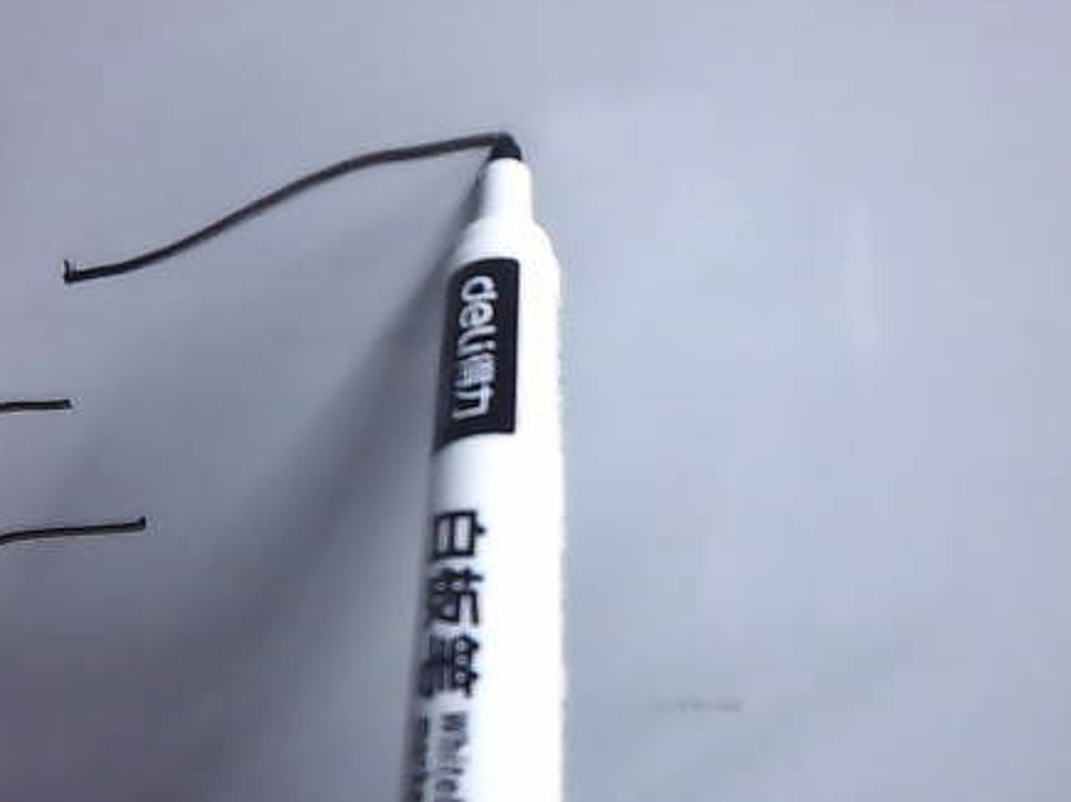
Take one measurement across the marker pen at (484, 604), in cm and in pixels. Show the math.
Actual span ≈ 1.5 cm
Edge pixels: (422, 599), (564, 612)
Span in pixels = √((564 − 422)² + (612 − 599)²) = 143 px
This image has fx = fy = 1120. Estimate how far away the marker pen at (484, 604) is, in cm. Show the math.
Distance = focal length × actual span / span in pixels = 1120 × 1.5 / 143 = 11.7 cm
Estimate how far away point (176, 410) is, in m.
0.201
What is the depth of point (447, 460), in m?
0.123
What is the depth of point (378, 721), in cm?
24.2
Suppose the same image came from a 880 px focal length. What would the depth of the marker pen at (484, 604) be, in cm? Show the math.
Distance = focal length × actual span / span in pixels = 880 × 1.5 / 143 = 9.2 cm
